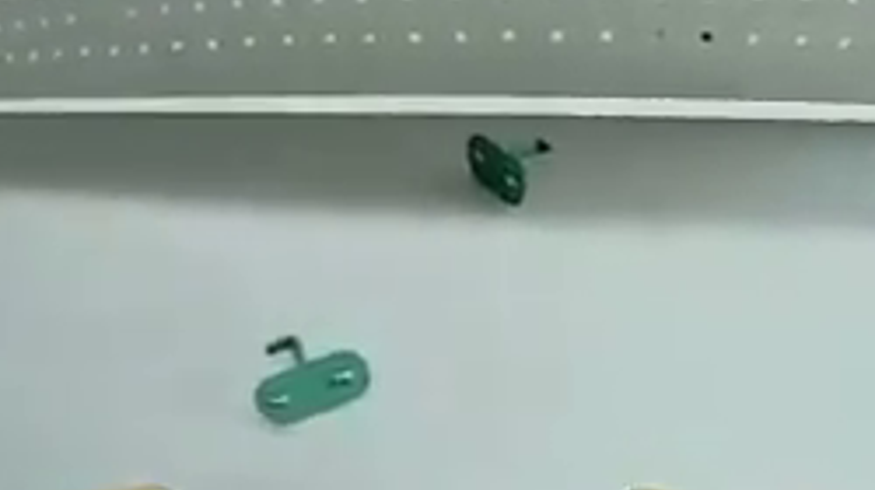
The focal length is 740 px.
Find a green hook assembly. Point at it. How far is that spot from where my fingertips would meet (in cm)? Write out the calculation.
Where the fingertips would meet: at (450, 453), depth ≈ 12.8 cm
Green hook assembly: at (309, 386), depth ≈ 27.2 cm
Ahead = object depth - fingertip depth = 27.2 - 12.8 = 14.4 cm
Right of the fingertips ≈ -4.2 cm
Down from the fingertips ≈ 3.4 cm
Total distance = √(ahead² + right² + down²) = √(14.4² + (-4.2)² + 3.4²) = 15.4 cm
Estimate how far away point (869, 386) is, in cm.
23.3
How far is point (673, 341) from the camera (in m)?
0.274
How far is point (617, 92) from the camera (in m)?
0.388
